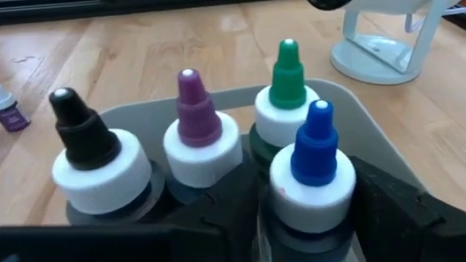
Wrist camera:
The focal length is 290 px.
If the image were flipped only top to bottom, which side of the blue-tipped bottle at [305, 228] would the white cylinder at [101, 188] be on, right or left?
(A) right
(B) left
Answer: (B) left
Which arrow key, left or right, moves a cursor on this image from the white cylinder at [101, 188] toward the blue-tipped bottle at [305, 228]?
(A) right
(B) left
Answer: (A) right
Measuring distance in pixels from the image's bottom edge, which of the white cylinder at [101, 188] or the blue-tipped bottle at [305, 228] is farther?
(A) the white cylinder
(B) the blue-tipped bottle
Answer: (A) the white cylinder
